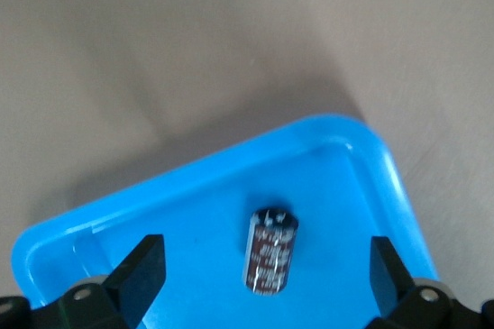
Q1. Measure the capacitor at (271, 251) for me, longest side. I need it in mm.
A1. Roughly 53 millimetres at its longest.

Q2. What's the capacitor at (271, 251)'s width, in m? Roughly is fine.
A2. Roughly 0.03 metres.

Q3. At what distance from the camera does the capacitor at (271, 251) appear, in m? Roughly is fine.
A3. It's 0.20 metres away.

